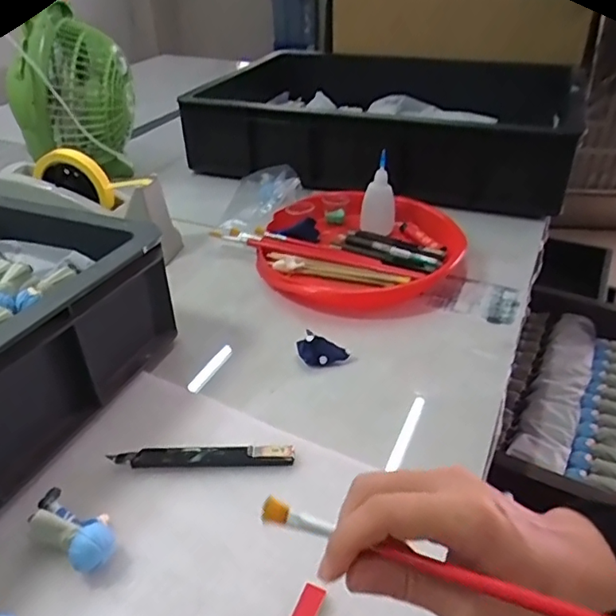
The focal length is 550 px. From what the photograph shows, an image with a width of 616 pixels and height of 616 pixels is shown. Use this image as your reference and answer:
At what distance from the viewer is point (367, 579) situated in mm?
239

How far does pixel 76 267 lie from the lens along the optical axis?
525mm

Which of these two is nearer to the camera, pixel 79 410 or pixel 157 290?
pixel 79 410

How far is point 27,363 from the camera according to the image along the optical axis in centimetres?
40.2

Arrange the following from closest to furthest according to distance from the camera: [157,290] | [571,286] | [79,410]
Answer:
[79,410] < [157,290] < [571,286]

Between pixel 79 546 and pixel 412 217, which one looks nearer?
pixel 79 546

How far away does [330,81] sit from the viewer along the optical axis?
3.694ft

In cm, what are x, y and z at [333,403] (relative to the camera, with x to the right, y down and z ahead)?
(2.3, 8.3, 48.3)

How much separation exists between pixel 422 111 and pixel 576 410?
2.224 feet

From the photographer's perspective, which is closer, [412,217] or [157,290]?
[157,290]

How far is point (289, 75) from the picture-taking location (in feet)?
3.784

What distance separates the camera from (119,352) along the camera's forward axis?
48.7 cm

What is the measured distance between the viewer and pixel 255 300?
0.613 meters

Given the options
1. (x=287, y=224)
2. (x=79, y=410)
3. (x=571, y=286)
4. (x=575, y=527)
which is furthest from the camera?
(x=571, y=286)

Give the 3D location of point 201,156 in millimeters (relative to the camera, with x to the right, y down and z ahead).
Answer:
(-173, -246, 899)

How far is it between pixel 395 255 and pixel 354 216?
0.103 m

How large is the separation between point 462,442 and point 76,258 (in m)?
0.390

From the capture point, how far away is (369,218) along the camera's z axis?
0.720 m

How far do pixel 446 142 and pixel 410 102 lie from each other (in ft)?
1.105

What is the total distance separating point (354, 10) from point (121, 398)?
4.202ft

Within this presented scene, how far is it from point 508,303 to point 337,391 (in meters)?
0.230

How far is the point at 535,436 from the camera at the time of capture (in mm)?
677

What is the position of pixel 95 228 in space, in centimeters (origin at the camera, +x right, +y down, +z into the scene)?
(-19.6, -7.3, 51.2)
